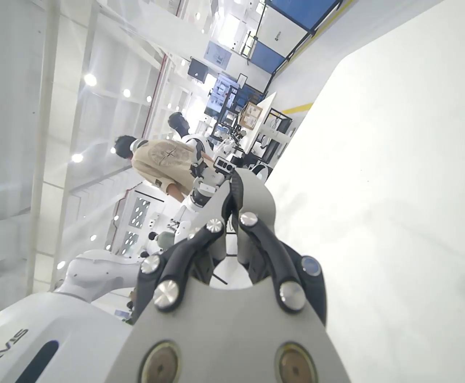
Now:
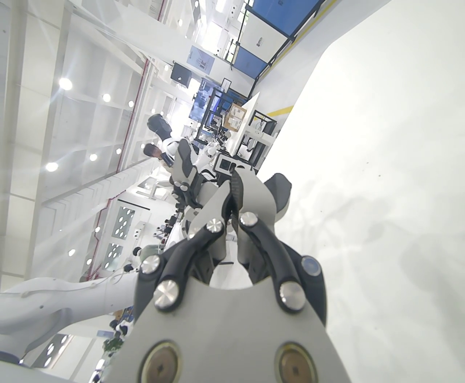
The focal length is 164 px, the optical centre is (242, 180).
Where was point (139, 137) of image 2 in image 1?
[155, 131]
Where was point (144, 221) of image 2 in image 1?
[159, 212]
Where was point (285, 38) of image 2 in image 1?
[305, 32]
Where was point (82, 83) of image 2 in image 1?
[105, 79]
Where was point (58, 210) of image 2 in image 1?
[82, 198]
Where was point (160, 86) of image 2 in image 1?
[176, 81]
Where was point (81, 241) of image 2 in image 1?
[102, 227]
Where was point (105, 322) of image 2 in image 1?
[122, 303]
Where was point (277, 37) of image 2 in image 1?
[296, 31]
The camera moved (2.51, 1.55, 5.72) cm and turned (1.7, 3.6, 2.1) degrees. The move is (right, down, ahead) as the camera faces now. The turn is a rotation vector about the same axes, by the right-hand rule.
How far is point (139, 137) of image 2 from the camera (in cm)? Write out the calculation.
Match in image 1: (155, 131)
Lens distortion: small
Without the rotation = (155, 131) rotated by (-1.7, -3.6, -2.1) degrees = (140, 138)
Parallax in x = 140 - 139 = 1 px, too small to triangulate
Estimated depth ≈ 507.2 cm
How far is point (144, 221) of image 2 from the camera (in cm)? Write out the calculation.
Match in image 1: (159, 212)
Lens distortion: small
Without the rotation = (159, 212) rotated by (-1.7, -3.6, -2.1) degrees = (146, 222)
Parallax in x = 146 - 144 = 2 px, too small to triangulate
Estimated depth ≈ 503.9 cm
